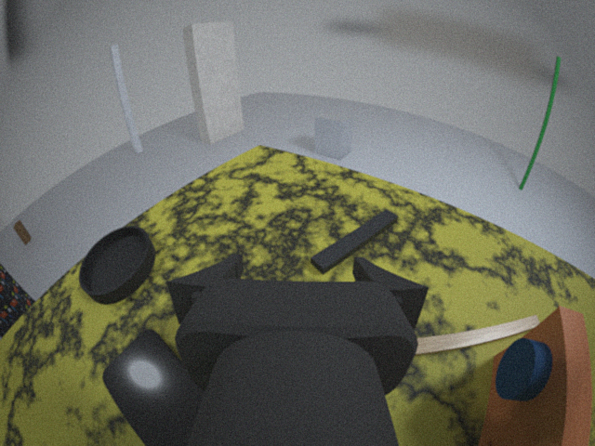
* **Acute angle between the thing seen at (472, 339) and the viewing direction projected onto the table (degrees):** 83
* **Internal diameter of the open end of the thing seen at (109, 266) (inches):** 3.9
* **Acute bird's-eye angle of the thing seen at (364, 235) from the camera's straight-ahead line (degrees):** 55
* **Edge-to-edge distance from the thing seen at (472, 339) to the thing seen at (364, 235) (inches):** 3.3
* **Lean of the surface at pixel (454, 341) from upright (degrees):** 90
